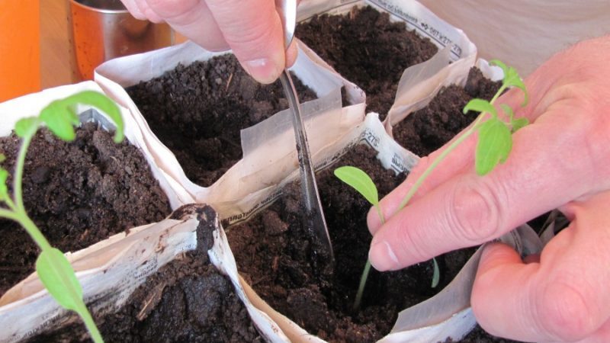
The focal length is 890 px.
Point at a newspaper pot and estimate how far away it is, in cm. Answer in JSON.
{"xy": [229, 131], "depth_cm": 36.7}
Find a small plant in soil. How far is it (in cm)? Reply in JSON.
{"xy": [485, 153], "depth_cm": 23.5}
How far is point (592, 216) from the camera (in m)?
0.268
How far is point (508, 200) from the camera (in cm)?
26.2
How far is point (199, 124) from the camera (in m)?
0.367
